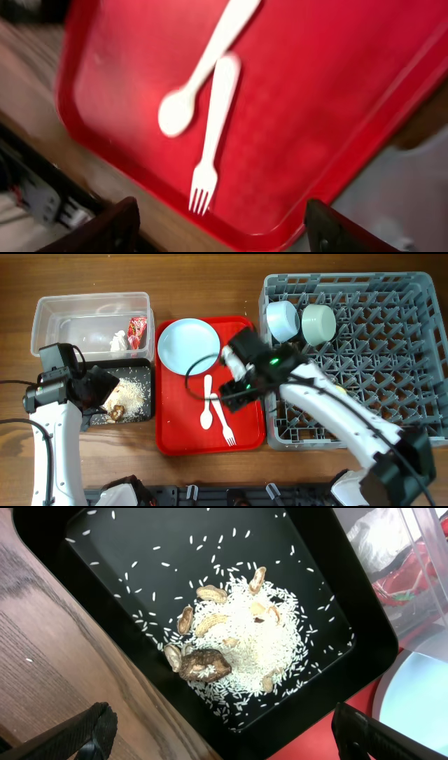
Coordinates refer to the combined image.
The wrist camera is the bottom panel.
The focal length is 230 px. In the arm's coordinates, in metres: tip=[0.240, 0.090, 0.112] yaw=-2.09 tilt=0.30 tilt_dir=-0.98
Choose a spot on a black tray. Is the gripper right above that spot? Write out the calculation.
Black tray: pixel (105, 571)
Going straight down, the gripper lands at: (206, 651)
Gap right in the image ≈ -0.084 m
Gap up in the image ≈ 0.067 m
Image right, in the arm's axes = (cos(yaw), sin(yaw)) = (cos(-2.09), sin(-2.09)) = (-0.496, -0.868)
Image up, in the arm's axes = (-sin(yaw), cos(yaw)) = (0.868, -0.496)
Move = gap right × image right + gap up × image up = -0.084 × (-0.496, -0.868) + 0.067 × (0.868, -0.496) = (0.100, 0.040) m
New position = tip + move = (0.240, 0.090) + (0.100, 0.040) = (0.340, 0.130) m
Length of the move = √(0.100² + 0.040²) = 0.108 m
Lined up (within 0.02 m)? 0.108 ≥ 0.02, so no
